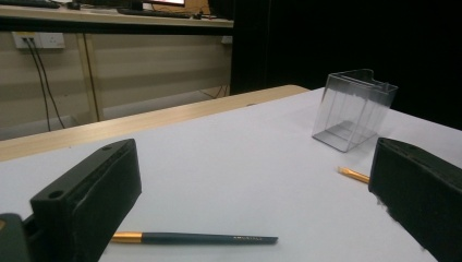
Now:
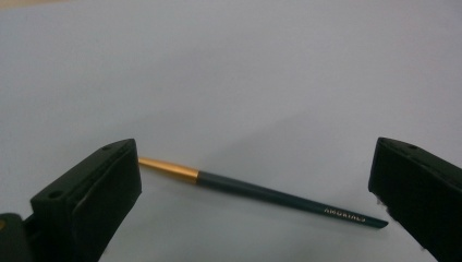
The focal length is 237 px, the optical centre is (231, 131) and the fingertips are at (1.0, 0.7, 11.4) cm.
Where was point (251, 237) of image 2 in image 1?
out of view
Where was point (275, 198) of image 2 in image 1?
[199, 239]
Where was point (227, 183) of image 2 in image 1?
[164, 236]
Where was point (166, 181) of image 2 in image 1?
[117, 246]
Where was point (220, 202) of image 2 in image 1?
[159, 252]
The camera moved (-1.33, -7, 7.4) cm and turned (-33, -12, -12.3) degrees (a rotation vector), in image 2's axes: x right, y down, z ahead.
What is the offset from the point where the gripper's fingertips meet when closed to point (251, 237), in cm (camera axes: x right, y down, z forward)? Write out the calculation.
Same point in image 1: out of view, so can't triangulate
Estimated depth ≈ 12.3 cm
Right of the camera = (x - centre x) × depth / focal length = (251 - 231) × 12.3 / 237 = 1.0 cm
Down from the camera = (y - centre y) × depth / focal length = (237 - 131) × 12.3 / 237 = 5.5 cm
Offset = (right, down, depth) - fingertips = (1.0, 5.5, 12.3) - (1.0, 0.7, 11.4) = (0.0, 4.8, 0.9) cm
Between the fingers? no
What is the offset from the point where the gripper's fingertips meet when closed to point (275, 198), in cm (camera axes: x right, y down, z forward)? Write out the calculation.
Same point in image 1: (199, 239)
Lens distortion: small
Without the rotation = (199, 239) rotated by (33, 12, 12.3) degrees = (244, 93)
Parallax in y = 93 - 198 = -105 px
Pixels from centre = 93 - 131 = -38 px
Depth = (focal length × move down - pixels from centre × move ahead) / parallax = (237 × (-7) - (-38) × 7.4) / (-105) = (-1659 - (-281.2)) / (-105) = -1377.8 / (-105) = 13.1 cm
Right of the camera = (x - centre x) × depth / focal length = (275 - 231) × 13.1 / 237 = 2.4 cm
Down from the camera = (y - centre y) × depth / focal length = (198 - 131) × 13.1 / 237 = 3.7 cm
Offset = (right, down, depth) - fingertips = (2.4, 3.7, 13.1) - (1.0, 0.7, 11.4) = (1.4, 3.0, 1.7) cm
Between the fingers? no
